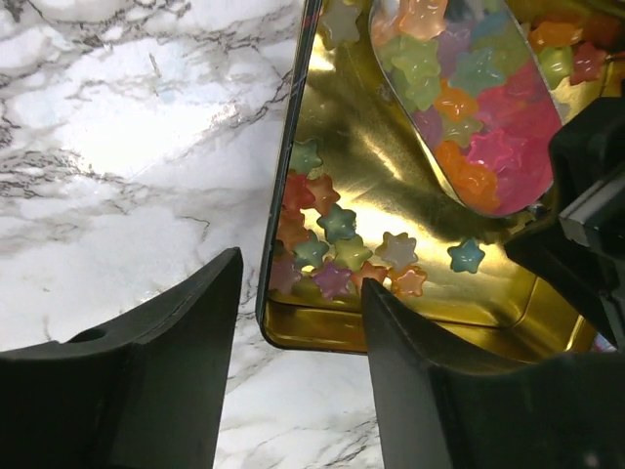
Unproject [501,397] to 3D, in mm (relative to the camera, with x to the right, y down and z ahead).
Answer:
(22, 18, 44)

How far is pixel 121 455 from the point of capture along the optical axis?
2.57 inches

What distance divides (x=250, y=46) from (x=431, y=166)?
110mm

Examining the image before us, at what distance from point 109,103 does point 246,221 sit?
0.284ft

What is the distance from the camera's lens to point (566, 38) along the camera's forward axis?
0.644 feet

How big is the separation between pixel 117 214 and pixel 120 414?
15.7 cm

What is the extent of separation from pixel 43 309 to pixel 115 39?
0.14 metres

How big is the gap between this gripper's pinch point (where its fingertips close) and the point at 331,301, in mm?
65

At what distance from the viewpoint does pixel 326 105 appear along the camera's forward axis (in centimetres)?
19.1

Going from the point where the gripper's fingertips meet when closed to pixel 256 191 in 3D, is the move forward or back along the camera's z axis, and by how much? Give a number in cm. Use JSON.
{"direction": "forward", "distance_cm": 5.4}

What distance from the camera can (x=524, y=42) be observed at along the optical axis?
0.16m

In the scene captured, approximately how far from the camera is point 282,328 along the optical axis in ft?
0.61

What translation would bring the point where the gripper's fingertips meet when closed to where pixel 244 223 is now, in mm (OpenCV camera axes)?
(-32, -27, 57)

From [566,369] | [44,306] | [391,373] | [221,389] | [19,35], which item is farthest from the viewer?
[44,306]

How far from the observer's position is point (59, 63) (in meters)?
0.17

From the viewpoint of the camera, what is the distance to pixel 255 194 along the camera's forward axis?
8.01 inches

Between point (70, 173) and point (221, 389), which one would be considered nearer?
point (221, 389)

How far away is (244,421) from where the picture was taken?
24.0 centimetres

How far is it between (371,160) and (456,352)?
14.1 cm

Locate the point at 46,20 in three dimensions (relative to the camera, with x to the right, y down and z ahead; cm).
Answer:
(-12.0, -9.8, 17.0)

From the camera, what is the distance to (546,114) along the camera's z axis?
0.17m

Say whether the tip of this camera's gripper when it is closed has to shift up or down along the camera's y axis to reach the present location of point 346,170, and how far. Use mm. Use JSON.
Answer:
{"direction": "up", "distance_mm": 55}

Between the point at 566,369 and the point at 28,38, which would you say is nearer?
the point at 566,369

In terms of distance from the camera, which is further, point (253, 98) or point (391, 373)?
point (253, 98)

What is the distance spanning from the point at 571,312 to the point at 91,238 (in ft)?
0.86

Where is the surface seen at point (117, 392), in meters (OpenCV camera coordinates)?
(-0.031, 0.024, 0.060)

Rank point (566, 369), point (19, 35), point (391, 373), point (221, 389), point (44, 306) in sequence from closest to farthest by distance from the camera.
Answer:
point (566, 369), point (391, 373), point (221, 389), point (19, 35), point (44, 306)
